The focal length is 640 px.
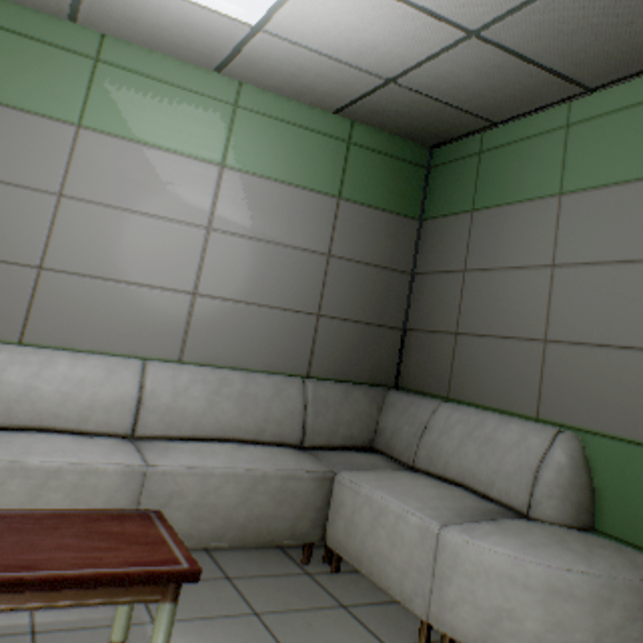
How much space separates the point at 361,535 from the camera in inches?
158

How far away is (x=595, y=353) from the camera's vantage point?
3.67 m

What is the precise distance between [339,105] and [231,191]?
1109 millimetres

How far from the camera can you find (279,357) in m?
5.24

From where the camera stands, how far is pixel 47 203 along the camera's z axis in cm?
455

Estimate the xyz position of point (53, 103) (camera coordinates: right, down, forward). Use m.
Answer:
(-1.79, -1.51, 4.52)

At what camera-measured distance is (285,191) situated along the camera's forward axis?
5.19 meters

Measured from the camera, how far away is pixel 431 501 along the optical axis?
12.2 ft

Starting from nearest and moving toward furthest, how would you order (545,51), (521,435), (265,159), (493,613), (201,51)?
(493,613)
(545,51)
(521,435)
(201,51)
(265,159)

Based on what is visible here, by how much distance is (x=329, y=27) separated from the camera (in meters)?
3.77

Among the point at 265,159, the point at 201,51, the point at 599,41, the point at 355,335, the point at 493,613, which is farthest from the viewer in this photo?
the point at 355,335

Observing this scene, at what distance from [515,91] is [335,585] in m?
3.37

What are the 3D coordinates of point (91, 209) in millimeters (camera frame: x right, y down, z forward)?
(-1544, -808, 4654)

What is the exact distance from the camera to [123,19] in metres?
4.28

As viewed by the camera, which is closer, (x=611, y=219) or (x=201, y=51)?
(x=611, y=219)

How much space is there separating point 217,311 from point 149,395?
0.77 meters

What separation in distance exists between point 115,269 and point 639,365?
11.4 ft

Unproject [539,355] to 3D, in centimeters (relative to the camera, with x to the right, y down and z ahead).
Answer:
(144, 21, 410)

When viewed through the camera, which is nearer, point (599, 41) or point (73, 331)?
point (599, 41)

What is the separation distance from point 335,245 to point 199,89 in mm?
1622

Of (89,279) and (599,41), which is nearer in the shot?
(599,41)

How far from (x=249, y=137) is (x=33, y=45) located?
1544 mm

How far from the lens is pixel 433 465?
4480mm
